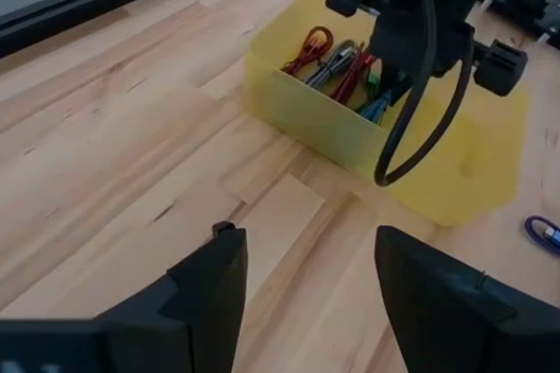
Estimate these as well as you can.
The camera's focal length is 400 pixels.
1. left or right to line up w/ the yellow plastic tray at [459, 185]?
Right
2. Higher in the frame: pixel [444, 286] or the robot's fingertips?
The robot's fingertips
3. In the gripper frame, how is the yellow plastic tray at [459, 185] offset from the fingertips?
Right 5.2 inches, down 2.3 inches, forward 8.0 inches
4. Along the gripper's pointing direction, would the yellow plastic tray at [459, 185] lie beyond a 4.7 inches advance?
Yes
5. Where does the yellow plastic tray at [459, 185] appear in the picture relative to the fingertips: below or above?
Above
